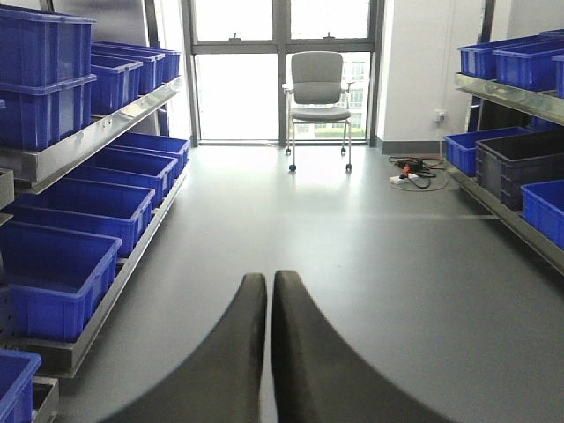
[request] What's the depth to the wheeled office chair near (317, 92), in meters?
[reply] 3.583 meters.
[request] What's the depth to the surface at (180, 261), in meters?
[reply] 2.092 meters.
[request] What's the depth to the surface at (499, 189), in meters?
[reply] 2.173 meters.
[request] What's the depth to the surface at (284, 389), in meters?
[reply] 0.092 meters.
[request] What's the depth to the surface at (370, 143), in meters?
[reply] 4.071 meters.
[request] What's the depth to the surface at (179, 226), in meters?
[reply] 2.456 meters.
